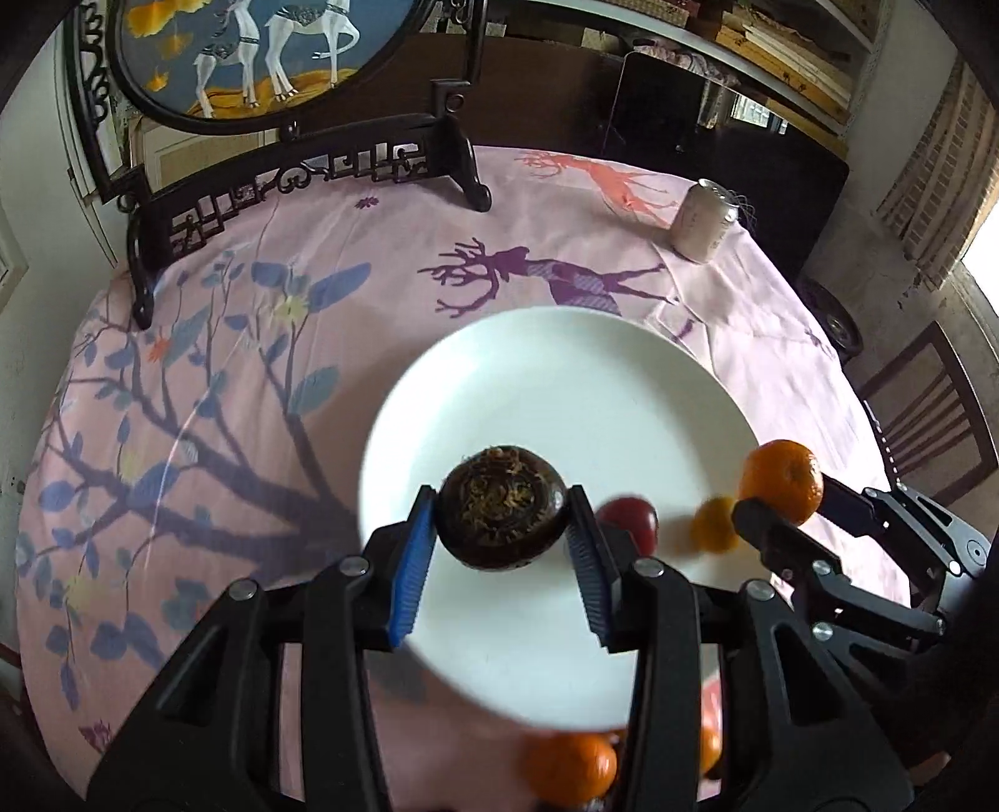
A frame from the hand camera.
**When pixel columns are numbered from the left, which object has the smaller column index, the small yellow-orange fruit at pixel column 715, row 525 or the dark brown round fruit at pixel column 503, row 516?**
The dark brown round fruit

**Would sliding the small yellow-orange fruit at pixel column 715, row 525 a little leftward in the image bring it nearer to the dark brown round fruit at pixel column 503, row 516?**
Yes

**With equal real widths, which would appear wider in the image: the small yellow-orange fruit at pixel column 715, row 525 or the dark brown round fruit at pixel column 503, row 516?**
The dark brown round fruit

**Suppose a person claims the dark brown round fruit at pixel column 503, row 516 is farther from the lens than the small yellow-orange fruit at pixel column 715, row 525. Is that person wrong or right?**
Wrong

